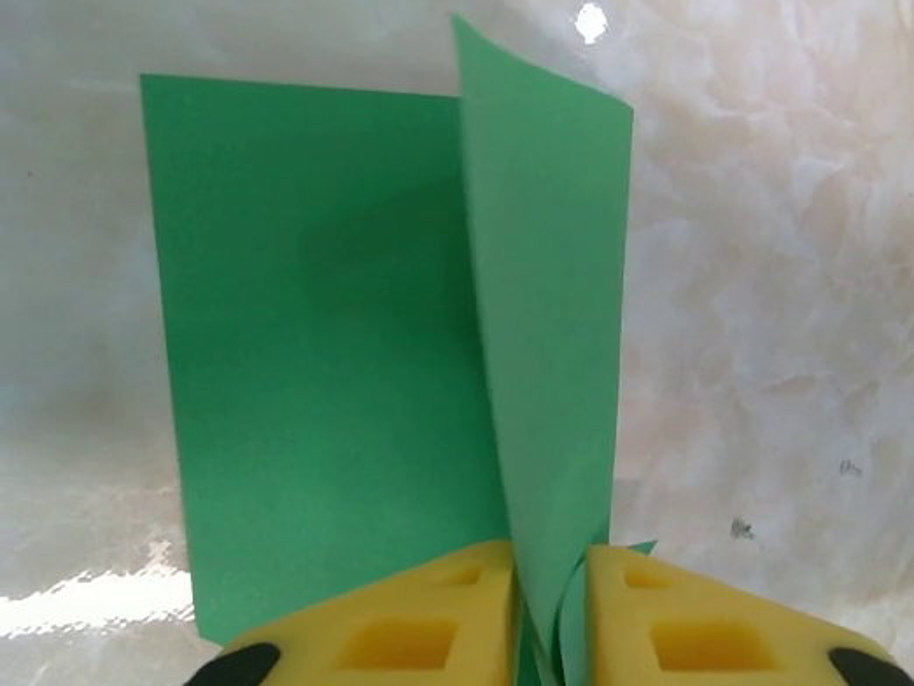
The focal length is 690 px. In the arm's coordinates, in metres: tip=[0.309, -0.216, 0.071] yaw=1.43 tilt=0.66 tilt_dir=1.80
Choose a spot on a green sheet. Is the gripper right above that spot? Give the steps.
Green sheet: at (344, 398)
Spot straight below the gripper: (388, 440)
Offset right in the image ≈ -0.007 m
Offset up in the image ≈ 0.010 m
Image right, in the arm's axes = (cos(yaw), sin(yaw)) = (cos(1.43), sin(1.43)) = (0.140, 0.990)
Image up, in the arm's axes = (-sin(yaw), cos(yaw)) = (-0.990, 0.140)
Move = offset right × image right + offset up × image up = -0.007 × (0.140, 0.990) + 0.010 × (-0.990, 0.140) = (-0.011, -0.006) m
New position = tip + move = (0.309, -0.216) + (-0.011, -0.006) = (0.298, -0.222) m
Length of the move = √((-0.011)² + (-0.006)²) = 0.013 m
Lined up (within 0.02 m)? 0.013 < 0.02, so yes
